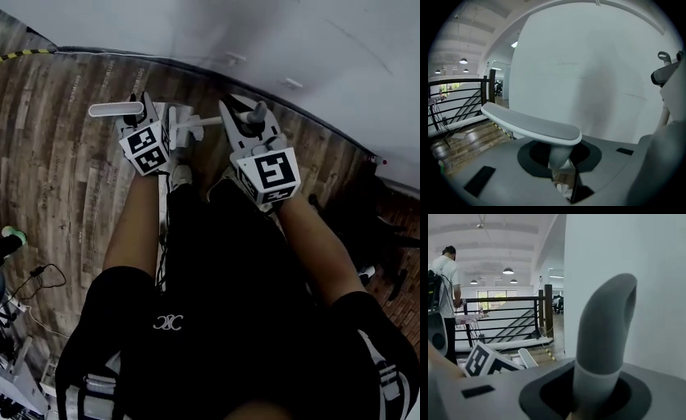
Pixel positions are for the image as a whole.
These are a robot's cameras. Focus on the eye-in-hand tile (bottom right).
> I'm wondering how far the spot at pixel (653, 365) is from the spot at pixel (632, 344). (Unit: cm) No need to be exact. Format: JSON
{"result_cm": 11}
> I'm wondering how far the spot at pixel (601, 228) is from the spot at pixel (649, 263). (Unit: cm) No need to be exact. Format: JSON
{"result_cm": 37}
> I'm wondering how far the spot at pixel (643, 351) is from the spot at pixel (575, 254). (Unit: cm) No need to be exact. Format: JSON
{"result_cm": 78}
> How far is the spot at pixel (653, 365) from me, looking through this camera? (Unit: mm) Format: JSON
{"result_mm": 246}
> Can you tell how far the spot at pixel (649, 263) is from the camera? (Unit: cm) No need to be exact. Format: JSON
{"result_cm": 22}
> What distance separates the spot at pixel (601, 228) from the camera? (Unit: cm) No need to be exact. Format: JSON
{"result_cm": 41}
